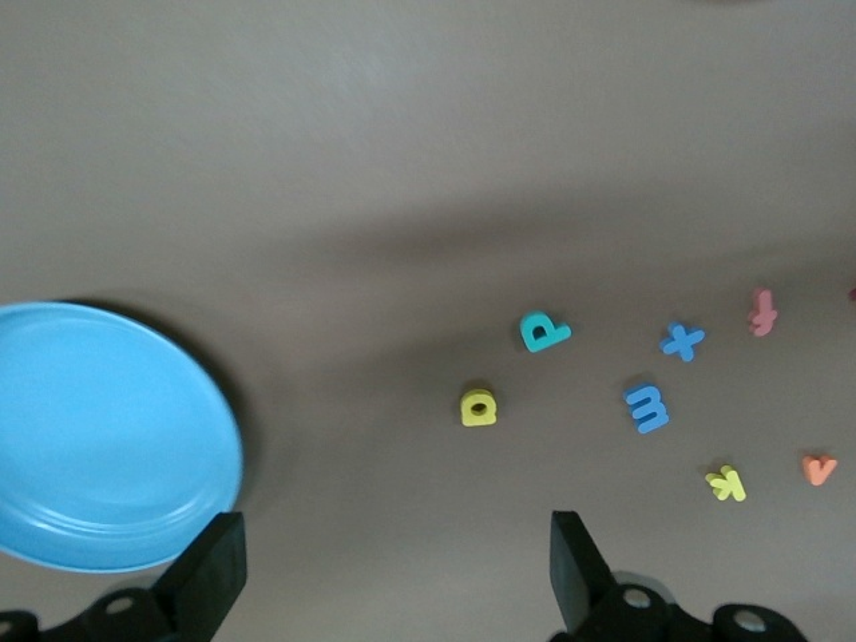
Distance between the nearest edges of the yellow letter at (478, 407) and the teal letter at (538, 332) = 4.1 centimeters
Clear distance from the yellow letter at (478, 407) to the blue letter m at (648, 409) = 9.3 centimeters
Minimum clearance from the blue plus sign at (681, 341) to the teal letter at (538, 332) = 6.6 centimeters
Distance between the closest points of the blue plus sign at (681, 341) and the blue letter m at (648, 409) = 2.5 centimeters
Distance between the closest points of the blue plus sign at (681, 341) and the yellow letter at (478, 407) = 12.0 centimeters
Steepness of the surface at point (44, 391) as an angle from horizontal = 1 deg
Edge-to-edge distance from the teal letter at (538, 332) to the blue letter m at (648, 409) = 6.6 centimeters
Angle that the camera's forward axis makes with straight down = 19 deg
